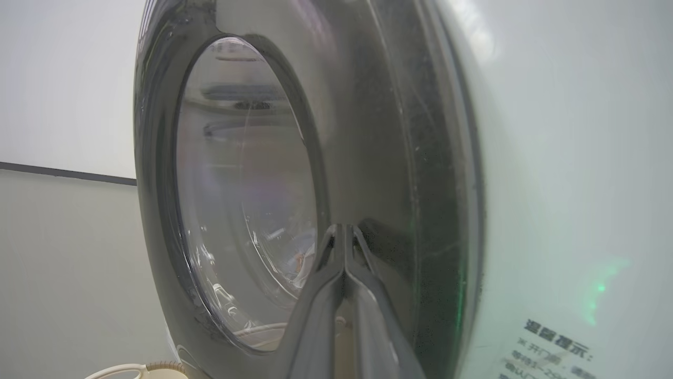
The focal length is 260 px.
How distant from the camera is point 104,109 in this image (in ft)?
3.610

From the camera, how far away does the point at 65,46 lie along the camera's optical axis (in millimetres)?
1007

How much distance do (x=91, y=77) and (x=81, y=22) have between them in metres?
0.220

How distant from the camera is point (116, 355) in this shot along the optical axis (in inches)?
19.52

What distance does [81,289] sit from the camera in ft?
2.029

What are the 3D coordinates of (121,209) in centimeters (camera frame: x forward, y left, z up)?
(96.0, 81.6, -7.8)

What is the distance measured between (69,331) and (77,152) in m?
0.965

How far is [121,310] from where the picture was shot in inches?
23.23

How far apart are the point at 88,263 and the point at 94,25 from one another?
1011 mm

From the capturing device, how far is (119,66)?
42.67 inches

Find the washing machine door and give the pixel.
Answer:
(379,131)

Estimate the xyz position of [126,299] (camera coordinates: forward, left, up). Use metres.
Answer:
(0.622, 0.520, -0.276)

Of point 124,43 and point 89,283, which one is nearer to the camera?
point 89,283

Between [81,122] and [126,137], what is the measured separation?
17.4cm

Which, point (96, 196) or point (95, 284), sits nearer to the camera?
point (95, 284)

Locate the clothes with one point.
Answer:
(301, 258)

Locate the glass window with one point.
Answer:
[241,158]

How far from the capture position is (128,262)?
0.730 meters

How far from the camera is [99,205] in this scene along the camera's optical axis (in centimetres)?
95.4
